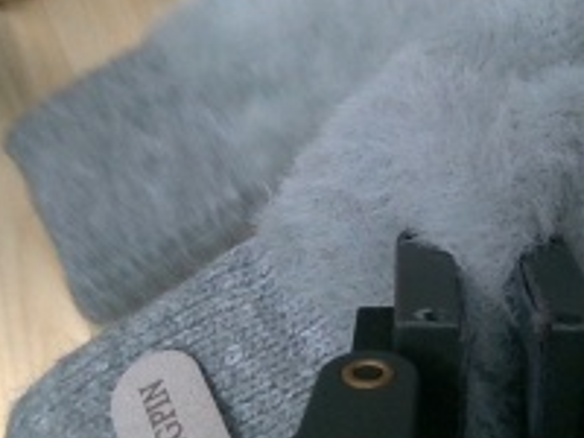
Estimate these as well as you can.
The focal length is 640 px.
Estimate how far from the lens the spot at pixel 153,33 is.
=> 22.7 centimetres.
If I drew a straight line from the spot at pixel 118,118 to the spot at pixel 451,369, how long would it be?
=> 16.3 centimetres.
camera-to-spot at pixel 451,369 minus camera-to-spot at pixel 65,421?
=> -3.4 centimetres.
